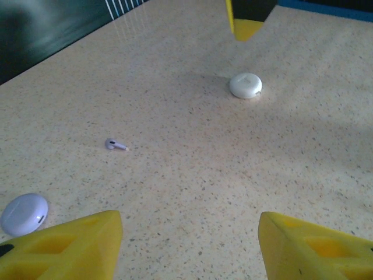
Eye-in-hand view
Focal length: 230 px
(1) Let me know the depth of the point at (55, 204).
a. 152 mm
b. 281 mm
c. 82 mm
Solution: b
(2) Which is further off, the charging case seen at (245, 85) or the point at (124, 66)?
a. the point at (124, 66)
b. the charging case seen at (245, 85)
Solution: a
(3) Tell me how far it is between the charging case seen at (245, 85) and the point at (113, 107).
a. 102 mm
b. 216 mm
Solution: b
